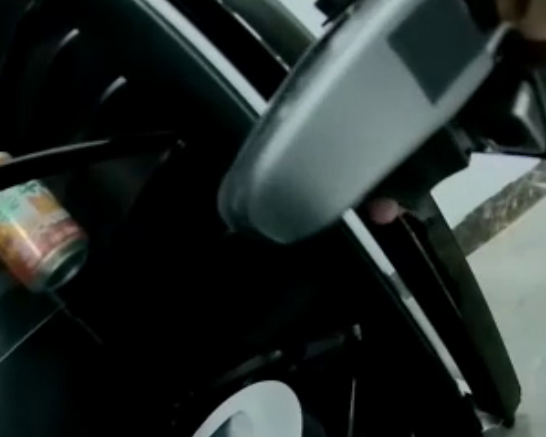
> Looking at this photo, what's the depth of the point at (x=541, y=308)? (in cm) Format: JSON
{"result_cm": 30.3}
> Looking at this photo, what's the depth of the point at (x=137, y=194)? (in cm) Format: JSON
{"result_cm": 21.6}
> Looking at this photo, what's the depth of the point at (x=44, y=275)? (in cm) Format: JSON
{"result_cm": 16.7}
> Looking at this photo, what's the depth of the point at (x=475, y=260)? (in cm) Format: JSON
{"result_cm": 50.8}
